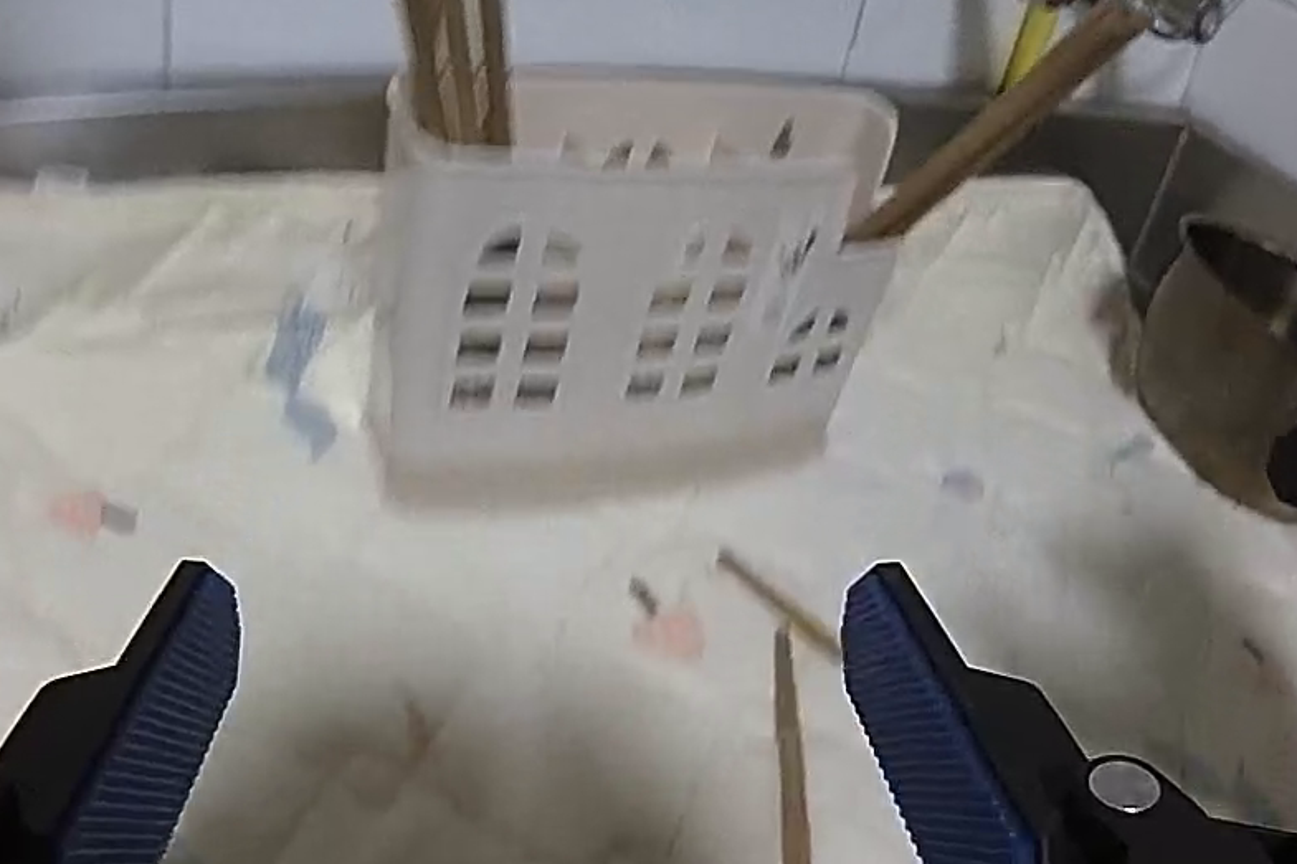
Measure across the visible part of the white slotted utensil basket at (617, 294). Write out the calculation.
Actual span ≈ 14.8 cm
Opposite edges: (629, 480), (643, 79)
Span in pixels = sqrt((643 - 629)^2 + (480 - 79)^2) = 401 px
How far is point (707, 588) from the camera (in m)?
0.347
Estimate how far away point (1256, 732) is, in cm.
30.5
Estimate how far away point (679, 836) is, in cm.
26.5
